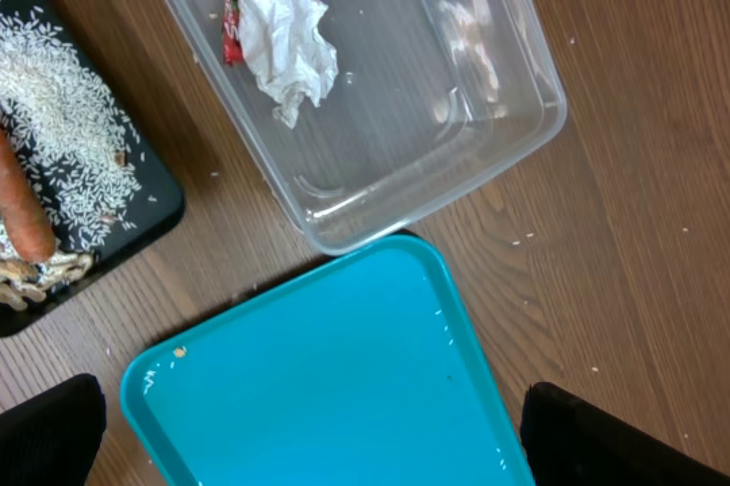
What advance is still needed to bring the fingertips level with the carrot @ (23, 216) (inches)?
9 inches.
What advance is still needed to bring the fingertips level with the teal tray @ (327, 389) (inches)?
9 inches.
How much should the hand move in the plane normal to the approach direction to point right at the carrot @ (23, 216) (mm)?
Left: 209 millimeters, down: 47 millimeters.
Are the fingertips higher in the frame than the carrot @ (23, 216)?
No.
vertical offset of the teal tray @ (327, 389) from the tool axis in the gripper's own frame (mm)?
Down: 223 millimeters.
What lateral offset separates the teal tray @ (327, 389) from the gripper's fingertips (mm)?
Right: 11 millimeters.
